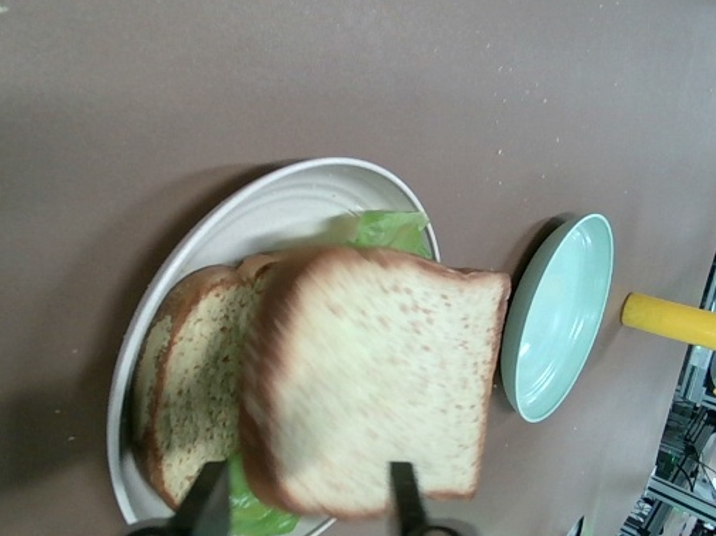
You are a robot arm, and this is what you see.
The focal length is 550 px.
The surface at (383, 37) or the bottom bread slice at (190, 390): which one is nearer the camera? bottom bread slice at (190, 390)
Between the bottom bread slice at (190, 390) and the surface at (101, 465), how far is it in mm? 51
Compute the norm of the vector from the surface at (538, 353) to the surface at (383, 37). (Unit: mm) 372
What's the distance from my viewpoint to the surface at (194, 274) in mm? 215
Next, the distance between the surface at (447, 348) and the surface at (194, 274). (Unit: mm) 108
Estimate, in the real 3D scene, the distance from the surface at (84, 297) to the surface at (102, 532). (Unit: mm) 106
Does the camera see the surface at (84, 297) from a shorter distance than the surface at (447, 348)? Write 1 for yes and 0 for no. 1
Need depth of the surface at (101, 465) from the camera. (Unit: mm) 217
